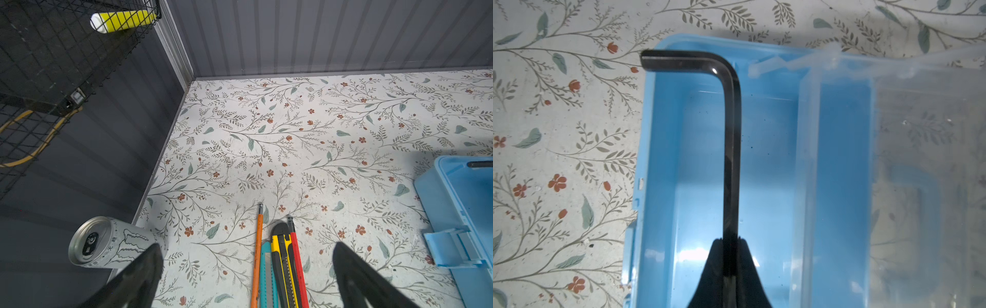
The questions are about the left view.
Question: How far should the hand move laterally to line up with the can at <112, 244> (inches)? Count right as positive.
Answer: -6.7

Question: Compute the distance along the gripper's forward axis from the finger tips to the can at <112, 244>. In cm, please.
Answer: 8.9

